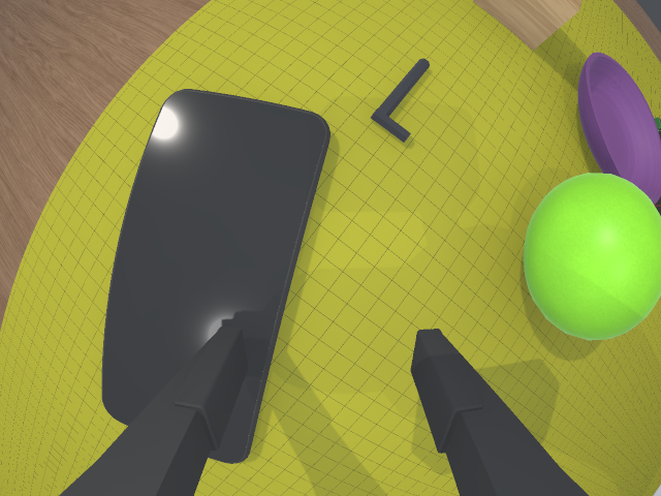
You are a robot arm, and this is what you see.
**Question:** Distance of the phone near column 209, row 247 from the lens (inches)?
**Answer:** 4 inches

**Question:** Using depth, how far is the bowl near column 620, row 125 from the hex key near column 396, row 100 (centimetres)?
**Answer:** 18 centimetres

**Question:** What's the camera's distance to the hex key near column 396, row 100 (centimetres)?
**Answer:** 11 centimetres

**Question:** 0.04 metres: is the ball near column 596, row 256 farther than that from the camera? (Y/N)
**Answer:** Y

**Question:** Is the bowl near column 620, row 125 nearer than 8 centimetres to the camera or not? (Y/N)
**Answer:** N

